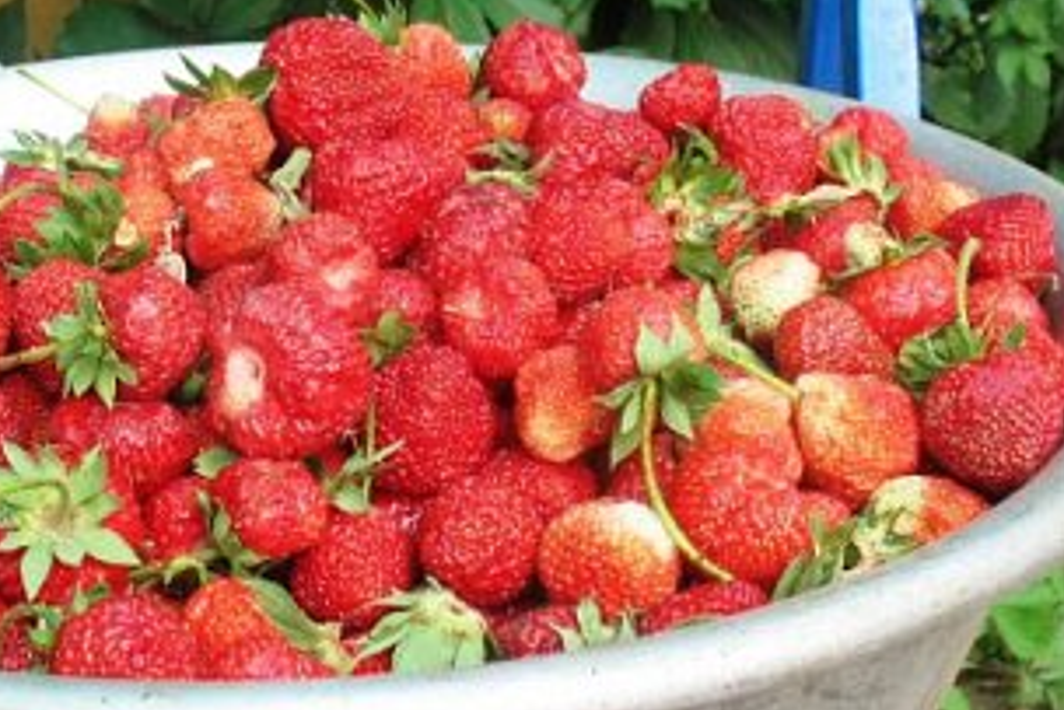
Prompt: how long the strawberry stem @ (x=659, y=494) is (centimeters)?
Response: 4.6 centimeters

Prompt: What's the depth of the strawberry stem @ (x=659, y=494) in this frame (centimeters)?
Response: 71.4 centimeters

Prompt: Could you estimate how far the strawberry green calyx @ (x=54, y=512) is from the camera (centimeters)?
Response: 70.7 centimeters

